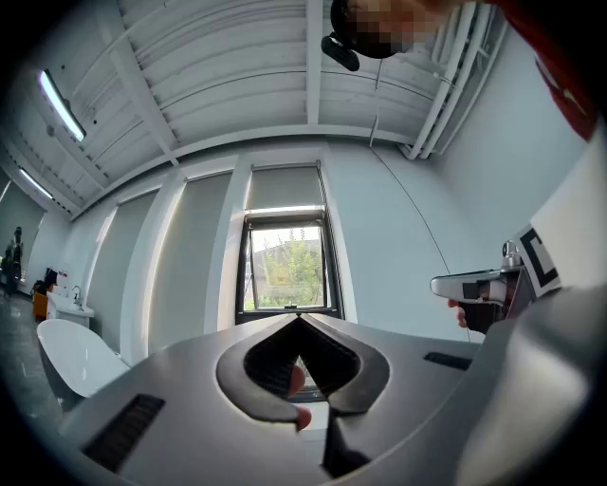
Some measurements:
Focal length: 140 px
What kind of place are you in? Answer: You are indoors in a room with pale walls, a white beamed ceiling and tall windows.
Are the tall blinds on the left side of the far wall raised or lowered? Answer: Lowered
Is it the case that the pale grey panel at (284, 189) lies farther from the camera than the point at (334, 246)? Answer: Yes
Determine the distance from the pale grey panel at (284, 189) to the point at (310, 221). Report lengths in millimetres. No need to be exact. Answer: Approx. 427 millimeters
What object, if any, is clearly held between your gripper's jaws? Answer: No object is clearly held
